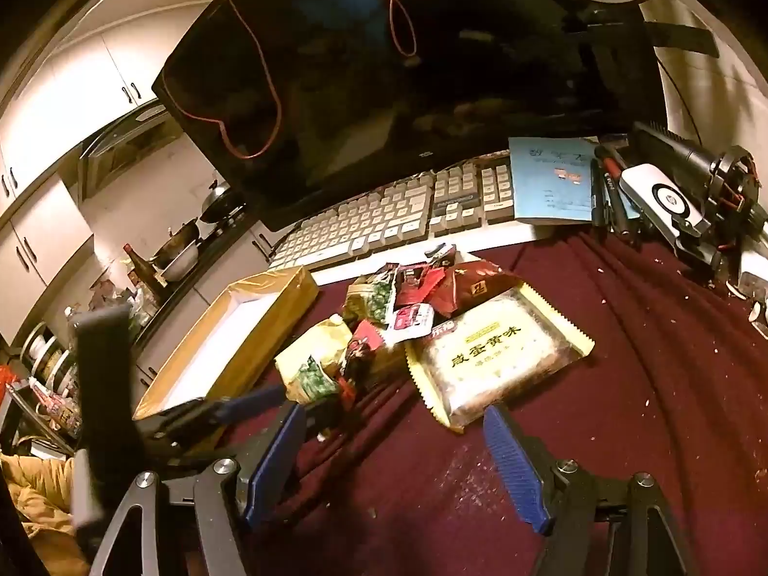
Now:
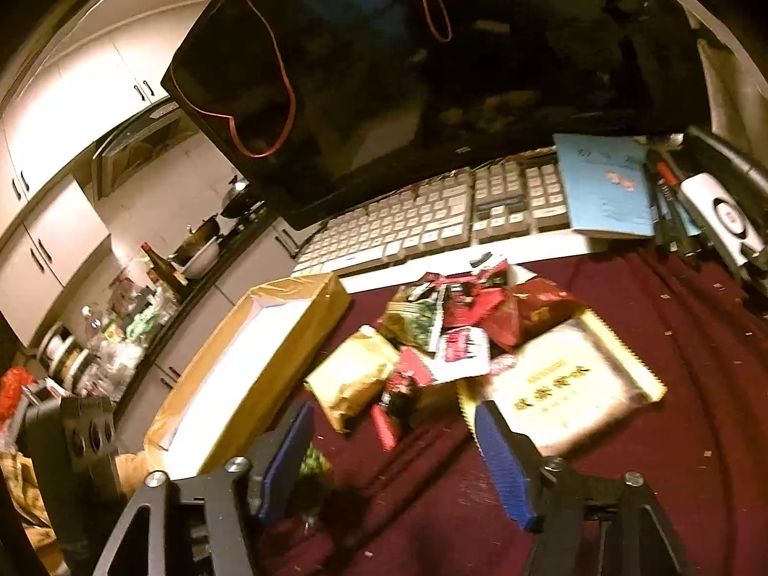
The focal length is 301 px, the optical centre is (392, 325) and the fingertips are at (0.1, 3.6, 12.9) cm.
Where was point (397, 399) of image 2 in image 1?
[353, 362]
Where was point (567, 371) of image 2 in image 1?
[501, 331]
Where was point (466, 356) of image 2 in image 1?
[413, 324]
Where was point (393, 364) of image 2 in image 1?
[351, 337]
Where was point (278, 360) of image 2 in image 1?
[250, 344]
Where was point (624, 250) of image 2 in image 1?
[567, 235]
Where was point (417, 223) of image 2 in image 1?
[381, 220]
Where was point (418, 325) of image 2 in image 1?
[375, 302]
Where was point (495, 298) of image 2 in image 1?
[439, 275]
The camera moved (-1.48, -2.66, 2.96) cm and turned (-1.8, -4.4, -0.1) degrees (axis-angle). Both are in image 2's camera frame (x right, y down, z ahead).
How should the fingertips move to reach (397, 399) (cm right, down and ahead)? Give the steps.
Match in image 1: (353, 362)
Lens distortion: small
Corrected for the turn = (353, 362) rotated by (1.8, 4.4, 0.1) degrees = (376, 352)
Shift in y = 352 - 399 = -47 px
Pixels from centre = 352 - 325 = 27 px
Depth = (focal length * move down - pixels from centre * move ahead) / shift = (301 * (-2.66) - 27 * 2.96) / (-47) = (-800.66 - 79.92) / (-47) = -880.58 / (-47) = 18.7 cm
Right of the camera = (x - centre x) * depth / focal length = (397 - 392) * 18.7 / 301 = 0.3 cm
Down from the camera = (y - centre y) * depth / focal length = (399 - 325) * 18.7 / 301 = 4.6 cm
Offset = (right, down, depth) - fingertips = (0.3, 4.6, 18.7) - (0.1, 3.6, 12.9) = (0.2, 1.0, 5.8) cm
Between the fingers? no
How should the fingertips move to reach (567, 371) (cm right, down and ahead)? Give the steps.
Match in image 1: (501, 331)
Lens distortion: too large to triangulate
Depth by eye ≈ 14.4 cm
Right of the camera ≈ 9.7 cm
Down from the camera ≈ 2.5 cm
Offset = (right, down, depth) - fingertips = (9.7, 2.5, 14.4) - (0.1, 3.6, 12.9) = (9.6, -1.1, 1.5) cm
Between the fingers? no
